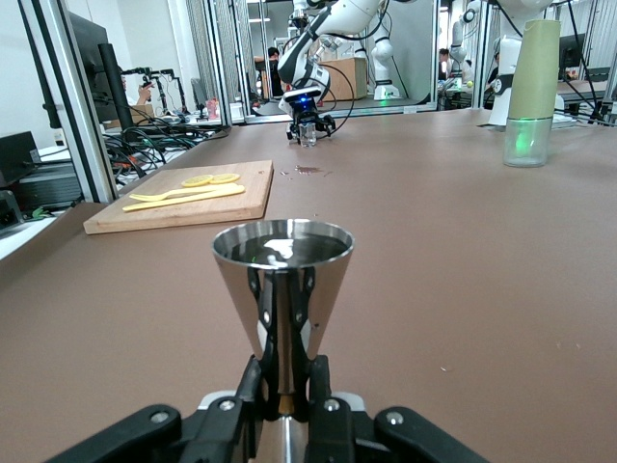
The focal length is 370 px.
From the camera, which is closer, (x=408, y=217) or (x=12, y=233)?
(x=408, y=217)

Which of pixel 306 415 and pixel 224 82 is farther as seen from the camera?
pixel 224 82

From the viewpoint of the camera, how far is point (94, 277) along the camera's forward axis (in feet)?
1.242

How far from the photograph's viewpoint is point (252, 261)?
132mm

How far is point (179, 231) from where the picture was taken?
485 mm

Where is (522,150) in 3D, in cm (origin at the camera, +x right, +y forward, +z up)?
(37.7, 66.5, 15.1)

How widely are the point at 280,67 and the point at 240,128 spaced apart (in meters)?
0.625

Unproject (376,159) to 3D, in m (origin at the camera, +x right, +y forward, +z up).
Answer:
(0.142, 0.821, 0.167)

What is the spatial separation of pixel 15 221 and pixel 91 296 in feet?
1.187

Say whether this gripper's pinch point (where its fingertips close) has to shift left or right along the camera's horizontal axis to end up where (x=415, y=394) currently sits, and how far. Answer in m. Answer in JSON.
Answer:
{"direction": "right", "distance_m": 0.069}

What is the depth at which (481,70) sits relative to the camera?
5.553 feet

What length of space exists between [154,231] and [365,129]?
0.987 meters

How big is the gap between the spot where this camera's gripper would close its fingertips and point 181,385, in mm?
99

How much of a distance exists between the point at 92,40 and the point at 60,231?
948 millimetres

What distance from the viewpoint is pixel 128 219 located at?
498 mm

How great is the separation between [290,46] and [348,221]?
856 millimetres

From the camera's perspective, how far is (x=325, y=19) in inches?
43.21

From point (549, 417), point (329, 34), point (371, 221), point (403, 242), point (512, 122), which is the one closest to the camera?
point (549, 417)

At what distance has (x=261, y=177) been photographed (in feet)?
2.192

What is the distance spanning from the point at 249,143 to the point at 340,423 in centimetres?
119.4

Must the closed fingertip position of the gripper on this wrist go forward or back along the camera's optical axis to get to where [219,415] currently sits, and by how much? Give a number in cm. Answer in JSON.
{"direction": "back", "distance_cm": 5.2}

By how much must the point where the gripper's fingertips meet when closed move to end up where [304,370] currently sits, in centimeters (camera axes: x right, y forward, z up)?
(0.8, -3.8, 1.7)

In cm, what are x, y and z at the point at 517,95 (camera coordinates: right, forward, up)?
(36.0, 64.9, 24.4)

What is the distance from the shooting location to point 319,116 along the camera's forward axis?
1131 mm

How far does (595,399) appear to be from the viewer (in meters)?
0.196

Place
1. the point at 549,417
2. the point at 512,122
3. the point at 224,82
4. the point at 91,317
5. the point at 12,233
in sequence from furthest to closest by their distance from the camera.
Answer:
the point at 224,82, the point at 512,122, the point at 12,233, the point at 91,317, the point at 549,417
